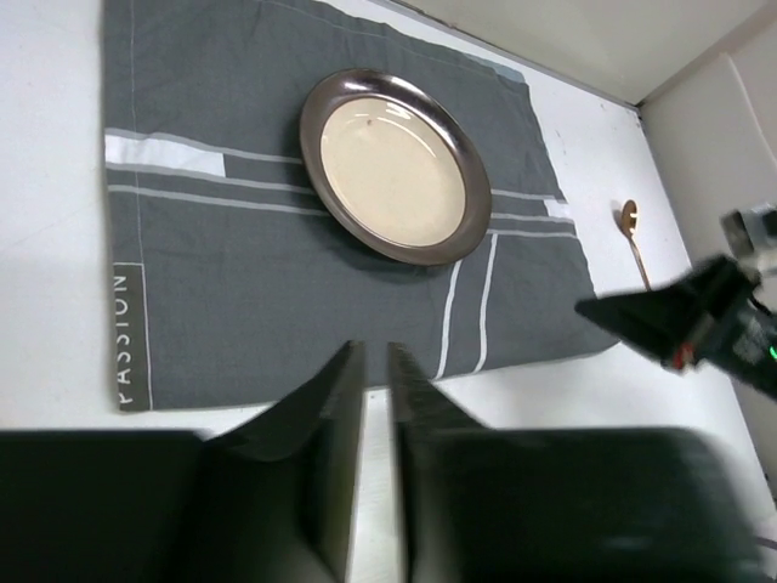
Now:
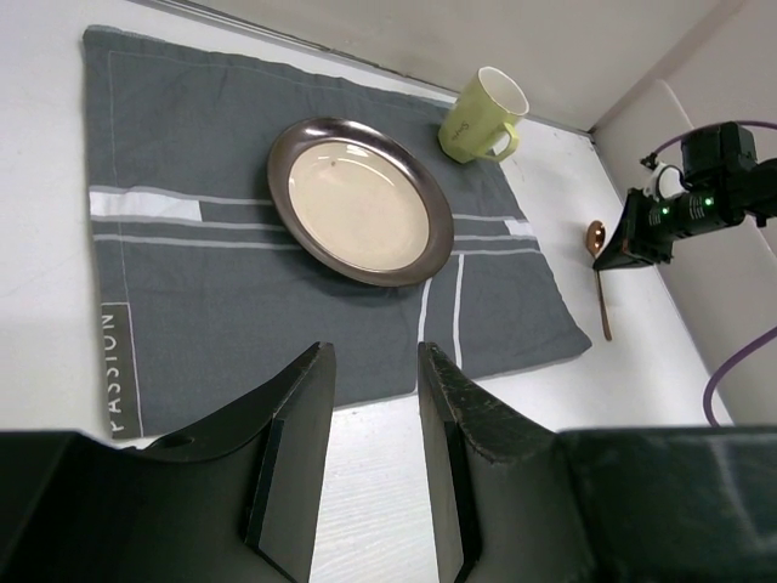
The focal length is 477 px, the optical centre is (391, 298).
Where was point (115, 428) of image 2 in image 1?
[124, 400]
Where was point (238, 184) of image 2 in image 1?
[266, 137]
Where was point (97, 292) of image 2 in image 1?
[110, 249]
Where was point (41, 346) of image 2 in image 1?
[48, 306]
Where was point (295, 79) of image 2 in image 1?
[335, 22]
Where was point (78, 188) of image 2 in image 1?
[92, 130]
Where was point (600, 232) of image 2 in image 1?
[635, 215]
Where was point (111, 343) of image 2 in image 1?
[122, 307]
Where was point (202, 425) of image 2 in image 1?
on the gripper
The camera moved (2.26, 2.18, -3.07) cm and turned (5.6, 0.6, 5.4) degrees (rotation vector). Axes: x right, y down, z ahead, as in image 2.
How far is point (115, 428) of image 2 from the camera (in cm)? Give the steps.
In image 1: (124, 400)
Lens distortion: small
Without the rotation = (124, 400) rotated by (-5.6, -0.6, -5.4) degrees = (123, 477)
Shift in y = 477 - 428 = 49 px
Pixels from centre = 477 - 298 = 179 px
Depth = (focal length * move down - pixels from centre * move ahead) / shift = (477 * 2.18 - 179 * (-3.07)) / 49 = (1039.86 - (-549.53)) / 49 = 1589.39 / 49 = 32.4 cm
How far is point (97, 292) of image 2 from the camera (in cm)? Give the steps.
In image 1: (110, 249)
Lens distortion: small
Without the rotation = (110, 249) rotated by (-5.6, -0.6, -5.4) degrees = (103, 323)
Shift in y = 323 - 292 = 31 px
Pixels from centre = 323 - 298 = 25 px
Depth = (focal length * move down - pixels from centre * move ahead) / shift = (477 * 2.18 - 25 * (-3.07)) / 31 = (1039.86 - (-76.75)) / 31 = 1116.61 / 31 = 36.0 cm
